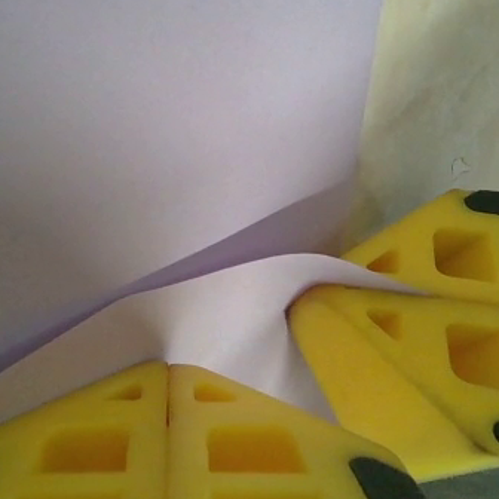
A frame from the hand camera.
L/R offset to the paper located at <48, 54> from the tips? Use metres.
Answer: Probably 0.013 m to the left.
